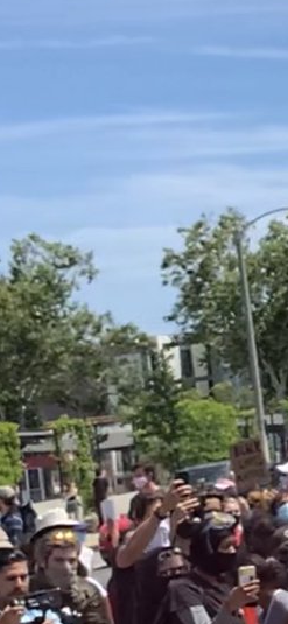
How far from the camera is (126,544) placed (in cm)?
1100

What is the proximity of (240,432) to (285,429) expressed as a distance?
11.4 feet

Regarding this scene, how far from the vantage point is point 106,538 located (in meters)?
17.0

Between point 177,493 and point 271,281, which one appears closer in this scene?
point 177,493

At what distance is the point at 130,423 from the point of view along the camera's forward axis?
2151 inches

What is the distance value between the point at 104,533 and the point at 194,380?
42.4 metres

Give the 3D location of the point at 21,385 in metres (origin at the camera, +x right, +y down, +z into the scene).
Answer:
(-4.60, 2.76, 66.09)

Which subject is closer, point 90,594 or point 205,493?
point 90,594

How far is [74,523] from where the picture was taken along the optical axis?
960 centimetres

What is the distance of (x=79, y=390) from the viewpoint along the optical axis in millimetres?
69357

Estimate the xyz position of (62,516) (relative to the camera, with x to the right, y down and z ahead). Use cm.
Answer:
(-44, 111, 958)

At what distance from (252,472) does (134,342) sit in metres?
54.6

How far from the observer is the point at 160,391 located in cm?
4713

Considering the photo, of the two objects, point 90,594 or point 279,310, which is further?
point 279,310

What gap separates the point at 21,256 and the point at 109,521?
50.5m

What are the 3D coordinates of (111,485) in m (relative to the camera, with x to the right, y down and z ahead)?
(-0.72, 3.85, 39.00)

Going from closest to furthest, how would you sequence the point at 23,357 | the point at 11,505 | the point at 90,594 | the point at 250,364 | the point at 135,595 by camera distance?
the point at 90,594 → the point at 135,595 → the point at 11,505 → the point at 250,364 → the point at 23,357

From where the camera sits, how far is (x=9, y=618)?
23.2 feet

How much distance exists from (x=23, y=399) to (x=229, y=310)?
11.4 meters

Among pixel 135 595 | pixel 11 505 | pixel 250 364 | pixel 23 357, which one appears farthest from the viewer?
pixel 23 357

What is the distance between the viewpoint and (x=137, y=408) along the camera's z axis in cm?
4984

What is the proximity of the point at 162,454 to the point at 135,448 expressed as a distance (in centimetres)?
450

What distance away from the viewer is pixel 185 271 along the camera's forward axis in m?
59.8
